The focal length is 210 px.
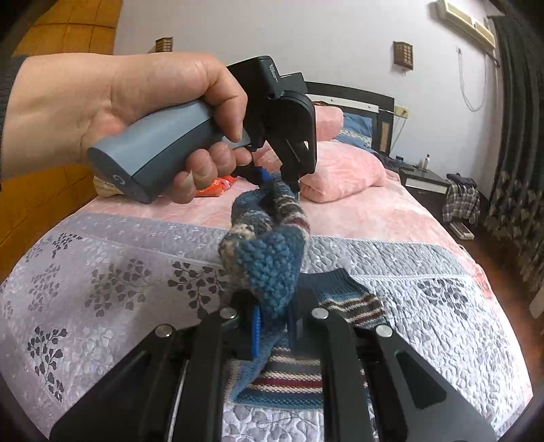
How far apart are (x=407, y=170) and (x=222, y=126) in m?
1.643

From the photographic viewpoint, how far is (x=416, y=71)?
1087 millimetres

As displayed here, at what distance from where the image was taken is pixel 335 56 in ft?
3.868

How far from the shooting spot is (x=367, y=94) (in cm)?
128.0

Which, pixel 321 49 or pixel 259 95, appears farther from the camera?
pixel 321 49

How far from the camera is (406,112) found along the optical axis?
130.4cm

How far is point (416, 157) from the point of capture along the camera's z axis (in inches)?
58.15

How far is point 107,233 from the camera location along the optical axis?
51.5 cm

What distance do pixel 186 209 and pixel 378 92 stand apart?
1634 mm

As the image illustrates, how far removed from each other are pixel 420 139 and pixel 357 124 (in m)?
0.687

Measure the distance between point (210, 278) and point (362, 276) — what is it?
13.12 inches

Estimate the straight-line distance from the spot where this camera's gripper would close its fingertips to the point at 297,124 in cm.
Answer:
11.2

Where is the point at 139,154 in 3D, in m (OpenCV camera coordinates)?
(-0.057, -0.029, 0.072)

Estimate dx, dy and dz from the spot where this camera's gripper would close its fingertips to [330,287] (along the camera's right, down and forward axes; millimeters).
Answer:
(114, 92, 266)

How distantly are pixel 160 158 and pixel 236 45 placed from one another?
5.897ft

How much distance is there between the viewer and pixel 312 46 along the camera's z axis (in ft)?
3.800

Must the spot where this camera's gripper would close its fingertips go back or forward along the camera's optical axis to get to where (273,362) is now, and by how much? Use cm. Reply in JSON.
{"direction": "forward", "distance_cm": 12.6}

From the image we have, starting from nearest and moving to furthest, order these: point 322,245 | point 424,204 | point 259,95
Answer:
point 259,95 → point 322,245 → point 424,204

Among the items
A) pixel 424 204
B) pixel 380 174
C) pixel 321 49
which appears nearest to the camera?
pixel 380 174

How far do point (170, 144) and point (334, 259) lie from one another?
1.499 ft

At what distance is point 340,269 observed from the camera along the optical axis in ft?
1.459

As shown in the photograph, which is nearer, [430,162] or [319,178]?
[319,178]

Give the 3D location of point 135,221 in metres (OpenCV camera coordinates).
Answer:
(-0.459, -0.007, 0.587)

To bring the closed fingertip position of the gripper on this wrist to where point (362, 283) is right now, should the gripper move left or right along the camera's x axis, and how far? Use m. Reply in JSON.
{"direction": "right", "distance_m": 0.195}

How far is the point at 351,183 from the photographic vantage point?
0.744 meters

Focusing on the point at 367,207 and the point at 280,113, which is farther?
the point at 367,207

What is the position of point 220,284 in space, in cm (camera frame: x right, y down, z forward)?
(-10.8, 12.4, 40.4)
